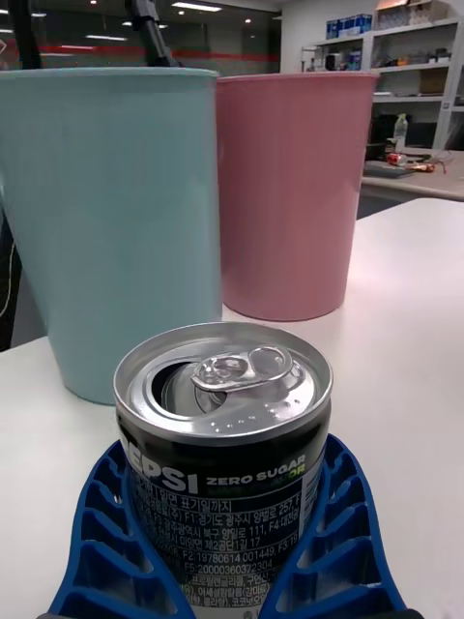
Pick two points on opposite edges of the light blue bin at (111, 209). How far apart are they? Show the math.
Real size ≈ 19.0 cm
Edge pixels: (106, 69), (113, 372)
Size in the image = √((113 − 106)² + (372 − 69)²) = 303 px
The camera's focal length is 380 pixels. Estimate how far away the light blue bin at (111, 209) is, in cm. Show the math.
Depth = focal length × real size ÷ size in the image = 380 × 19.0 ÷ 303 = 23.8 cm
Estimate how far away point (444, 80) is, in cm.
566.6
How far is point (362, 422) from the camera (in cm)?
26.9
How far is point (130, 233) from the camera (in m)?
0.229
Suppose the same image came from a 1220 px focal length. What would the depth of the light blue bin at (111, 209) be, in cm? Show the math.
Depth = focal length × real size ÷ size in the image = 1220 × 19.0 ÷ 303 = 76.5 cm
